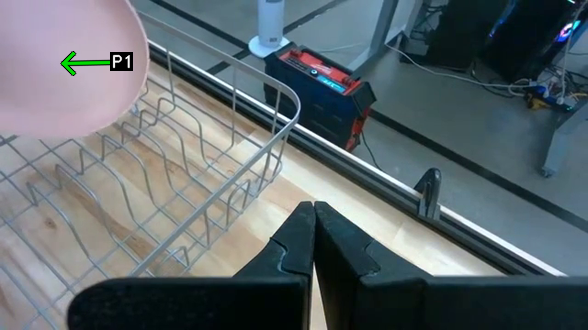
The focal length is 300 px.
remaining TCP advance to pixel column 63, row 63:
0.189 meters
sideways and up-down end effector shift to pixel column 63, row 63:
left: 0.220 meters, then up: 0.045 meters
